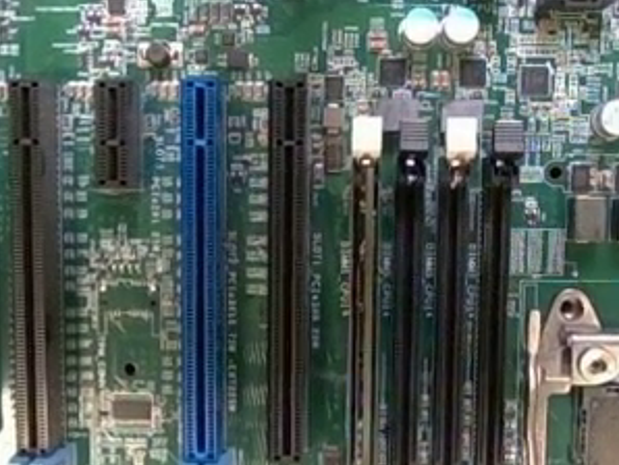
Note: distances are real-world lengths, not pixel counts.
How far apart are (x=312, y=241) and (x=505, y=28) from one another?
67mm

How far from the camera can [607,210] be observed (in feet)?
0.622

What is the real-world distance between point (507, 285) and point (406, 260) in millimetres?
24

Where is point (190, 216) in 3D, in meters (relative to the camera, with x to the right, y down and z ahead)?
(-0.028, -0.003, 0.190)

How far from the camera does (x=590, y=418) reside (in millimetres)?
192

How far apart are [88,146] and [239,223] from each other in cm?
4.1

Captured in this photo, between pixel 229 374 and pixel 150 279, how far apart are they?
30mm

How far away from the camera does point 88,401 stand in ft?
0.654

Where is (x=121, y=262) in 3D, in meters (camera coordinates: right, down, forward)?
(-0.045, 0.007, 0.198)

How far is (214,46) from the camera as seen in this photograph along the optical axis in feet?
0.640

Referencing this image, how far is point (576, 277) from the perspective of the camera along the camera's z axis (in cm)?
19.3

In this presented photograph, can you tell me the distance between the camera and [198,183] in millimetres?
188

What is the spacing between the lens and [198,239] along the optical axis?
0.620 feet

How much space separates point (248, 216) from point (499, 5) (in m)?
0.076

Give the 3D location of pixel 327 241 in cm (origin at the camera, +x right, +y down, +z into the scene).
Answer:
(0.4, 0.2, 19.5)

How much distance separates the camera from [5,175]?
198 mm

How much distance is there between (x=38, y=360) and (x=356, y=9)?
0.111m

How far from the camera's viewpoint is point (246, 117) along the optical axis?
0.641 feet
